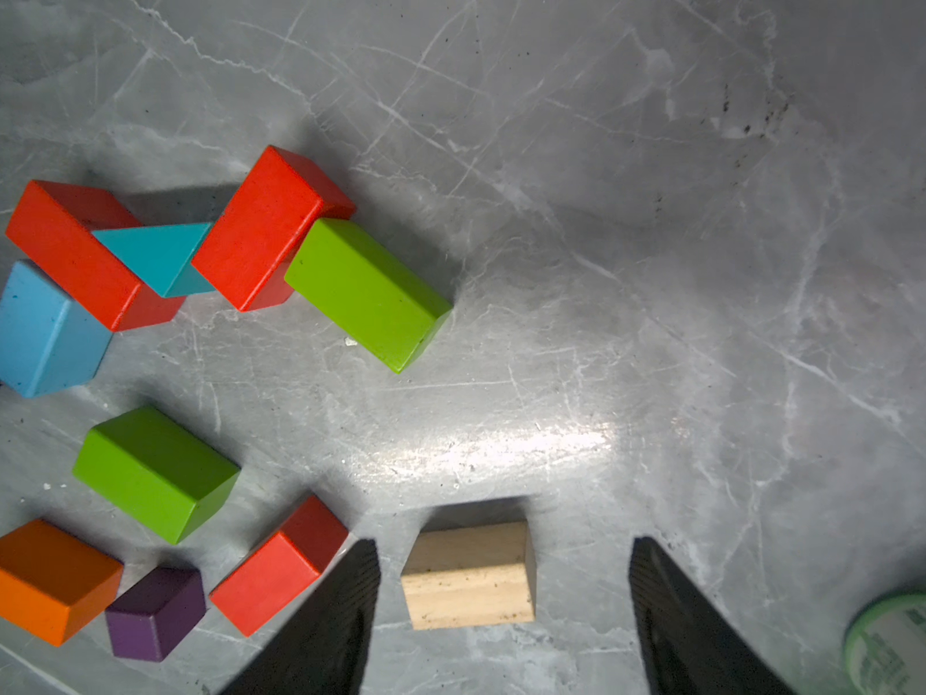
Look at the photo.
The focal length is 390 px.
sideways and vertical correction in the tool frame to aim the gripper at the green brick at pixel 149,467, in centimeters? It's 16.4 cm left and 4.7 cm down.
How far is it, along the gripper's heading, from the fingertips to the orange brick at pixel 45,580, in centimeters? 7.3 cm ahead.
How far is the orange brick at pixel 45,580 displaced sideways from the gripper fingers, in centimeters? 24.6 cm left, roughly.
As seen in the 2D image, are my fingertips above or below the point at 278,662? The fingertips appear above the point at 278,662 in the 2D image.
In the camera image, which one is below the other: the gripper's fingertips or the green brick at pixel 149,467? The gripper's fingertips appear below the green brick at pixel 149,467 in the camera image.
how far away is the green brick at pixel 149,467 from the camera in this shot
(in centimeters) Roughly 18.8 cm from the viewpoint.
